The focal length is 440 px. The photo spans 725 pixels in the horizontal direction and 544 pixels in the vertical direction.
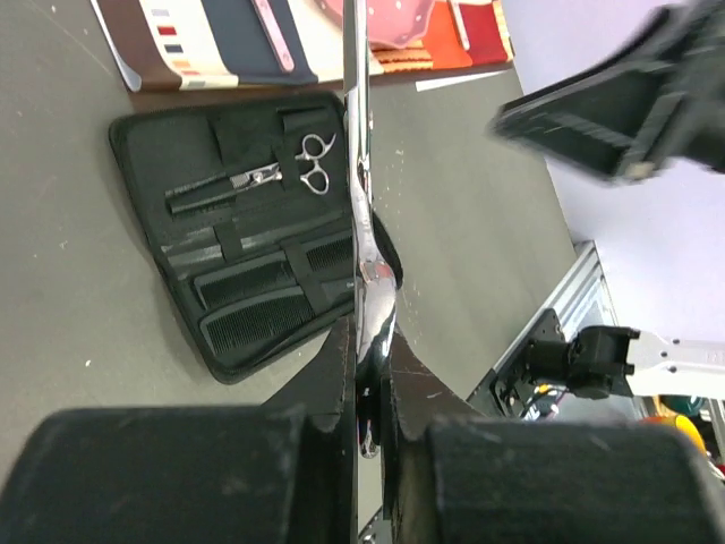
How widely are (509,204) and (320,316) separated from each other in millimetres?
389

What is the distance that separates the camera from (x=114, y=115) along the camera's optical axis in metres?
0.322

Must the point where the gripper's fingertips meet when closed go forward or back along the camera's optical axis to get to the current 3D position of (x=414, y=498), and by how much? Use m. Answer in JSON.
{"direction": "back", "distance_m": 0.108}

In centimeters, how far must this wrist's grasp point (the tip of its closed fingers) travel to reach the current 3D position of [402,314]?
35.2

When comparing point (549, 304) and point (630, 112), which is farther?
point (549, 304)

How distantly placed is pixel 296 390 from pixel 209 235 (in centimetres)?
29.7

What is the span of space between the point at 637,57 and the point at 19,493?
11.32 inches

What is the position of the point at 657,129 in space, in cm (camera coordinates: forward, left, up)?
(23.8, -15.7, 7.8)

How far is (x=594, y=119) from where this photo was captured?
9.69 inches

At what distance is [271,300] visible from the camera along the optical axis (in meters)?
0.376

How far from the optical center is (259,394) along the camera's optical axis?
38.2 cm

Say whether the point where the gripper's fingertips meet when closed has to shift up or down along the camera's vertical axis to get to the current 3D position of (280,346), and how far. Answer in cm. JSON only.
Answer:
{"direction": "down", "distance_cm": 4.2}

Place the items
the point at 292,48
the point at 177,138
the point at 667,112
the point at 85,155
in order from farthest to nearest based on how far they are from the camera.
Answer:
the point at 292,48
the point at 177,138
the point at 85,155
the point at 667,112

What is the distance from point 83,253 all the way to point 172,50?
0.576 feet

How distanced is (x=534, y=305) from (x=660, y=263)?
280 mm

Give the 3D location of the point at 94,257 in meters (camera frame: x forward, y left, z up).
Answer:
(0.308, 0.192, 0.010)

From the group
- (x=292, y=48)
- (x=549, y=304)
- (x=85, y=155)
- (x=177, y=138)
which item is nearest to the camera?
(x=85, y=155)

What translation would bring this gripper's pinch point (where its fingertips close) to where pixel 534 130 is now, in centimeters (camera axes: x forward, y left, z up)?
(11.2, -9.7, 10.3)

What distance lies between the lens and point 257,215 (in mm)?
383

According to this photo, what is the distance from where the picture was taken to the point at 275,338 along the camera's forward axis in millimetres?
373

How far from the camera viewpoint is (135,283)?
0.324 meters

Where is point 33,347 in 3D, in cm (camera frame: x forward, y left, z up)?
(28.3, 21.6, -4.8)

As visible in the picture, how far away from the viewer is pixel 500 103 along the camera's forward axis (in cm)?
65.9

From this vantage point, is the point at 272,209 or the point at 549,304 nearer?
the point at 272,209

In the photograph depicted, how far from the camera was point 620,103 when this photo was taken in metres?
0.238

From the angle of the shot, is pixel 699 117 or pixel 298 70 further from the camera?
pixel 298 70

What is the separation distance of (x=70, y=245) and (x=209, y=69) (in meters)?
0.178
